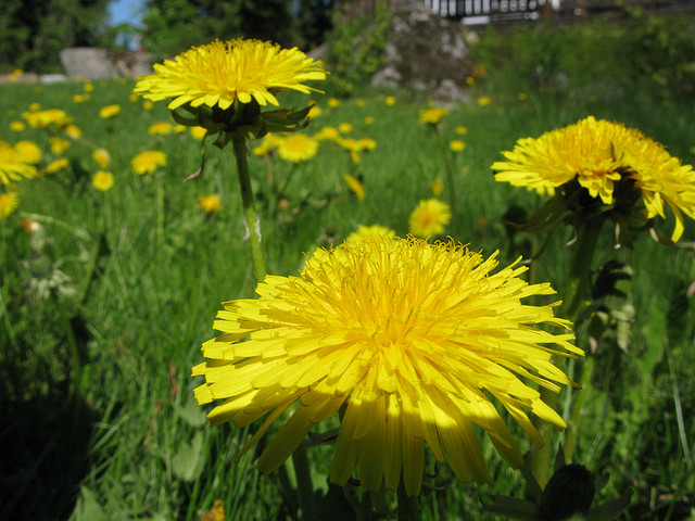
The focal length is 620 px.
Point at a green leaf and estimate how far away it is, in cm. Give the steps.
Pixel: (189, 459)
Edge pixels: (180, 479), (200, 432)
Size in the image = √((200 - 180)² + (479 - 432)²) = 51 px
Real size ≈ 1.6 cm
Depth = focal length · real size / size in the image = 620 · 1.6 / 51 = 19.5 cm
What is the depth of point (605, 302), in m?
0.200
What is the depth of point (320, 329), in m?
0.142
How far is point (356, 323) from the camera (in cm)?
14.2
